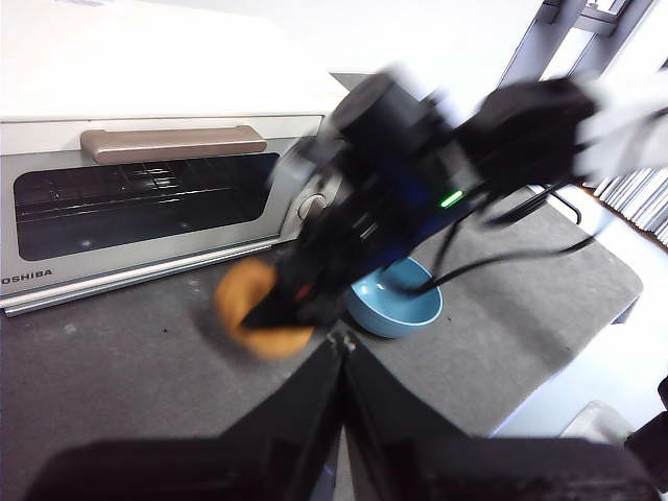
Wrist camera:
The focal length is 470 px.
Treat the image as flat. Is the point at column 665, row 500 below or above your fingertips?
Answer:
The point at column 665, row 500 appears below the fingertips in the image.
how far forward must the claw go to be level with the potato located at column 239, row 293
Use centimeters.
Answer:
The potato located at column 239, row 293: 28.1cm.
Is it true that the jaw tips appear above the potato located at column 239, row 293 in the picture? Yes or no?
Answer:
No.
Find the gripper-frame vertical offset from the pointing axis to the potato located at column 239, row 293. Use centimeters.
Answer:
It's 11.5cm down in the gripper's frame.
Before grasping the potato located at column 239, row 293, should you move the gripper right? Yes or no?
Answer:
no
